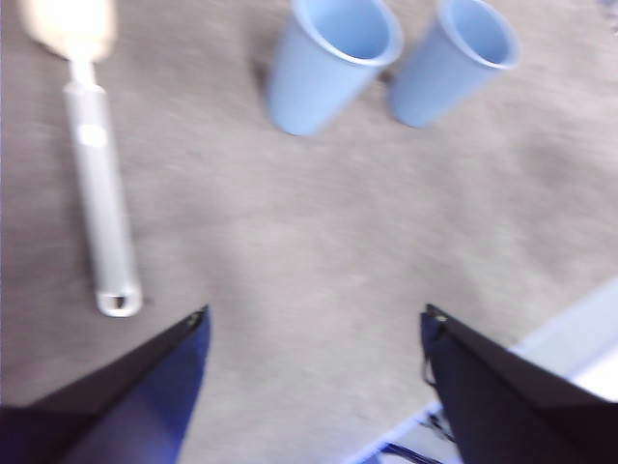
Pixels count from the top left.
With respect to the fingers, the grey handle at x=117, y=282 is located on the left.
In the wrist view, the vertical jog that puts the tool tip in line with the blue cup at x=312, y=72 is 7 centimetres up.
Counting only the direction the gripper points, the grey handle is ahead of the jaw tips by 14 centimetres.
The approach depth from the fingertips to the blue cup at x=312, y=72 is about 23 centimetres.
